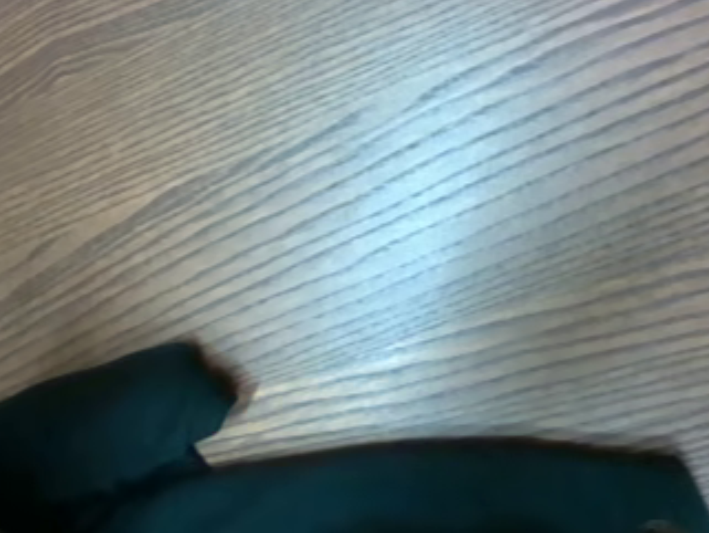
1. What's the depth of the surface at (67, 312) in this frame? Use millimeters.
411 millimeters
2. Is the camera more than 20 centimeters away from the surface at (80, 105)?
Yes
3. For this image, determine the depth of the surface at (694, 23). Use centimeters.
33.5 centimeters
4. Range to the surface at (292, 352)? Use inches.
15.2 inches
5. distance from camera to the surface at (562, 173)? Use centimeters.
35.2 centimeters
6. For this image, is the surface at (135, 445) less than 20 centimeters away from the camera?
No
